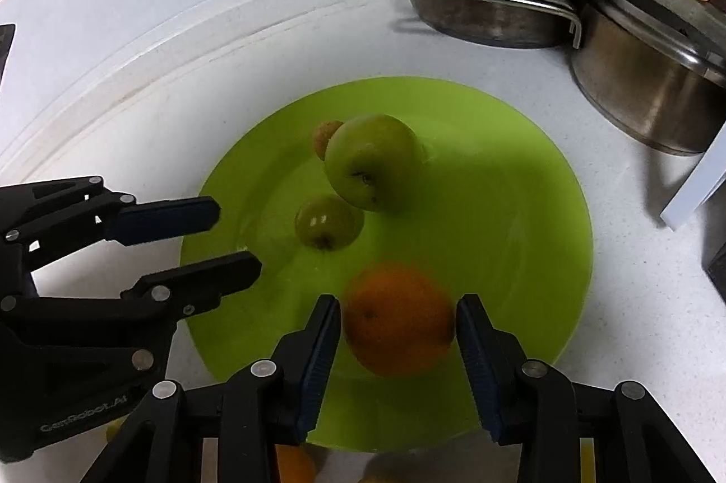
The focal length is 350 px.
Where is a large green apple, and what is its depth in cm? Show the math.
Location: (372, 162)
Opposite edges: (322, 149), (419, 174)
Span in pixels = sqrt((419 - 322)**2 + (174 - 149)**2) = 100 px
True span ~ 4.9 cm
Depth = focal length * true span / span in pixels = 350 * 4.9 / 100 = 17.2 cm
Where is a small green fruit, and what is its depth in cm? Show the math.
Location: (327, 221)
Opposite edges: (300, 208), (354, 240)
Span in pixels = sqrt((354 - 300)**2 + (240 - 208)**2) = 63 px
True span ~ 3.2 cm
Depth = focal length * true span / span in pixels = 350 * 3.2 / 63 = 17.8 cm
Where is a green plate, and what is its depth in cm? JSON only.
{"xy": [533, 184], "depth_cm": 17.6}
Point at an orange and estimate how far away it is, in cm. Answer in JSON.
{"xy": [400, 321], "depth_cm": 11.3}
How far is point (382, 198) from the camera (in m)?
0.165
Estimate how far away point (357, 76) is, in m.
0.271
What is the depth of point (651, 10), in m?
0.143
